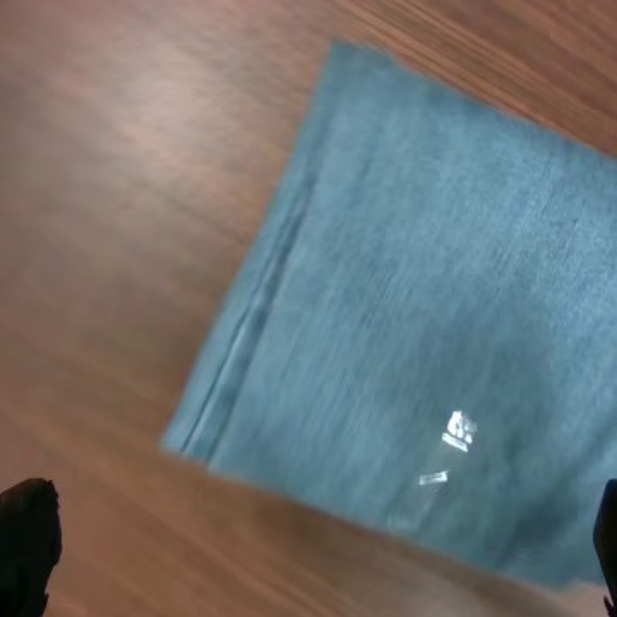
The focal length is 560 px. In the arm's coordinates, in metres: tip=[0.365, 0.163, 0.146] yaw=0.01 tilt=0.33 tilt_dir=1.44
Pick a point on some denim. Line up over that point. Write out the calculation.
Denim: pixel (515, 331)
Spot straight below the gripper: (315, 358)
Offset right in the image ~ 0.078 m
Offset up in the image ~ 0.010 m
Image right, in the arm's axes = (cos(yaw), sin(yaw)) = (cos(0.01), sin(0.01)) = (1.000, 0.010)
Image up, in the arm's axes = (-sin(yaw), cos(yaw)) = (-0.010, 1.000)
Move = offset right * image right + offset up * image up = 0.078 * (1.000, 0.010) + 0.010 * (-0.010, 1.000) = (0.078, 0.011) m
Goal = tip + move = (0.365, 0.163) + (0.078, 0.011) = (0.443, 0.174) m
Length of the move = sqrt(0.078**2 + 0.011**2) = 0.079 m
Lined up to begin with (within 0.02 m)? 0.079 >= 0.02, so no
